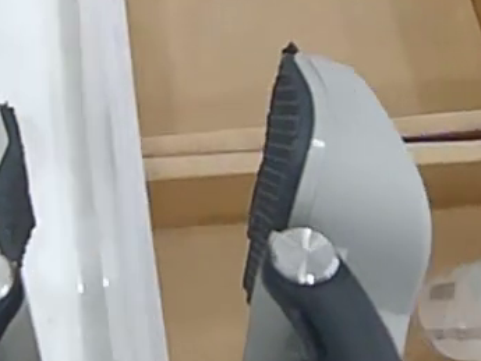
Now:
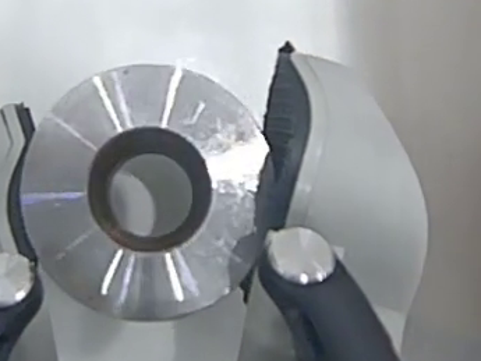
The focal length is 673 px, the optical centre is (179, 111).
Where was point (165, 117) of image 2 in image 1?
out of view
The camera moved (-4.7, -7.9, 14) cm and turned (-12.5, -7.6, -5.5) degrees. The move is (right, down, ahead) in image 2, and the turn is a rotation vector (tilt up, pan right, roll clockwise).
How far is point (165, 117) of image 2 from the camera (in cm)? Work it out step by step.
Same point in image 1: out of view, so can't triangulate
Estimated depth ~ 11.0 cm
